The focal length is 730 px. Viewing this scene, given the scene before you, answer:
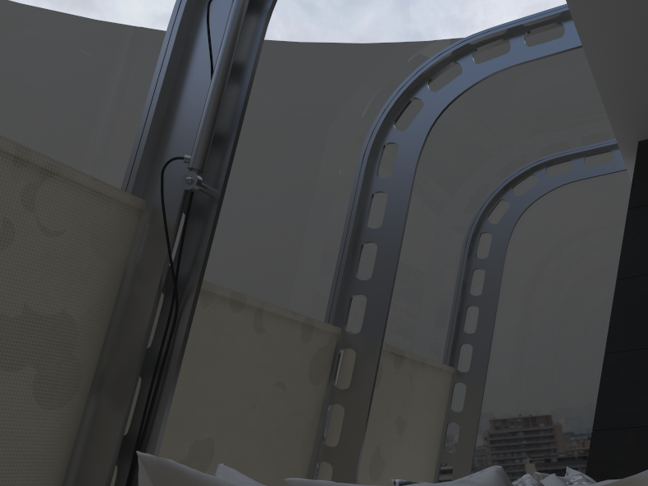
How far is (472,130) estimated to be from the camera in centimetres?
487

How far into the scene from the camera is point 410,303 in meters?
4.87

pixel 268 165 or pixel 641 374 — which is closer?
pixel 268 165

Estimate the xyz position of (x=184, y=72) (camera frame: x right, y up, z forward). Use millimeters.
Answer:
(-522, 642, 2739)

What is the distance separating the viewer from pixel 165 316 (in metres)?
2.58

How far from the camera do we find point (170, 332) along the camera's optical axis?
2547 mm

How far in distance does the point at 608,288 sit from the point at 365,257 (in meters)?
2.05

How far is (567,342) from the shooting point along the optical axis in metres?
5.23

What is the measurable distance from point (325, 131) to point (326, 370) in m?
1.25

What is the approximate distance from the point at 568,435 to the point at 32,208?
4104mm

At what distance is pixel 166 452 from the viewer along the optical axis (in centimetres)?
286

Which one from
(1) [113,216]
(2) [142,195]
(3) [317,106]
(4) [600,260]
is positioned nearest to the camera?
(1) [113,216]

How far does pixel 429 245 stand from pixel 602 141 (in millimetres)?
1575

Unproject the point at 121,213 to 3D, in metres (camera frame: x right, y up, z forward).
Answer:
(-0.69, 0.10, 2.54)

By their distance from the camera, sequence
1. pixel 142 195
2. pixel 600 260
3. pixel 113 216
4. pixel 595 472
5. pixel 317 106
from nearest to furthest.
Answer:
pixel 113 216
pixel 142 195
pixel 317 106
pixel 595 472
pixel 600 260

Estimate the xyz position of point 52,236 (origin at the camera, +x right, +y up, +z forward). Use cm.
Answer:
(-84, 2, 231)

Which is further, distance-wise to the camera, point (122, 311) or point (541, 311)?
point (541, 311)

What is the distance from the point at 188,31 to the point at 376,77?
1395 millimetres

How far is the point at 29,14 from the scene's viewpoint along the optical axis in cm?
224

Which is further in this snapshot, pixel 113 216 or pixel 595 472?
pixel 595 472

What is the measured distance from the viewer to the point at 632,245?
14.5ft

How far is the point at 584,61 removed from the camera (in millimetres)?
4268

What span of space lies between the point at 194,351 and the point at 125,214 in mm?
680
